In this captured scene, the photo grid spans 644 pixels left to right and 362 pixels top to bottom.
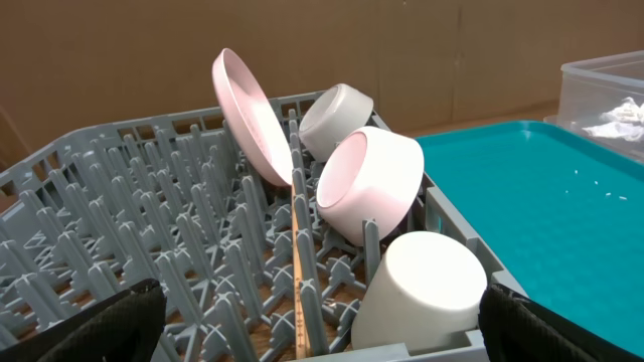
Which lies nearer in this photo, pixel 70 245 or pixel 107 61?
pixel 70 245

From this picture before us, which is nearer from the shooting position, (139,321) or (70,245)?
(139,321)

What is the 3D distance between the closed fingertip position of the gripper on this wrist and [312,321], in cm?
12.4

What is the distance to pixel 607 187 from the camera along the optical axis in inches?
15.50

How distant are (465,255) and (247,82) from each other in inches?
14.95

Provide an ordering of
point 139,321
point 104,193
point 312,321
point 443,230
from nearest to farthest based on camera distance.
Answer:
point 139,321 → point 312,321 → point 443,230 → point 104,193

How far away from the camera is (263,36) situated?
525mm

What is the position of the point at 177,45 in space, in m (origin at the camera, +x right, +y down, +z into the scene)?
(-0.236, -0.220, 0.524)

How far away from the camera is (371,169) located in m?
0.275

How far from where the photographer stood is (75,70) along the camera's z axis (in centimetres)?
53.7

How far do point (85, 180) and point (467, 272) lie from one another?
0.568m

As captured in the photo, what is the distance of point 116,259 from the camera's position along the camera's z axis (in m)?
0.367

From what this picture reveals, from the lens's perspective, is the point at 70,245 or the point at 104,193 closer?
the point at 70,245

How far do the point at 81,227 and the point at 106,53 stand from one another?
11.47 inches

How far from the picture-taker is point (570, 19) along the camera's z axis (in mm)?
570

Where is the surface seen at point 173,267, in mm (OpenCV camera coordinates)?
(-115, 66, 250)

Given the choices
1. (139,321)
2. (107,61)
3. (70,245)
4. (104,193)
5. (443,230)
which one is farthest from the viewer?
(107,61)

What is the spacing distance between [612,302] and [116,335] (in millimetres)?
345

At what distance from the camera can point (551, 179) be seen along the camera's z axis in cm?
42.3

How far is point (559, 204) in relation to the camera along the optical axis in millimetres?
376

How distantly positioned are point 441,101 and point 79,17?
2.018 ft

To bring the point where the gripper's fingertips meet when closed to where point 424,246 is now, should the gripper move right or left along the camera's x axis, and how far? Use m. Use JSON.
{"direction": "right", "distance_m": 0.060}

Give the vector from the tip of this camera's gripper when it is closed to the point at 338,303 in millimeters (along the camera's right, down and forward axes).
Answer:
(13, 65, 171)

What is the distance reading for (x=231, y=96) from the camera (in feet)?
1.057

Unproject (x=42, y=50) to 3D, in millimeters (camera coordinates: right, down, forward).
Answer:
(-450, -210, 519)

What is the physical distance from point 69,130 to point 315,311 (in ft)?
2.044

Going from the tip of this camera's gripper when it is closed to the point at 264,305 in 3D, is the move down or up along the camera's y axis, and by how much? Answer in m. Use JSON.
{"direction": "down", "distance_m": 0.075}
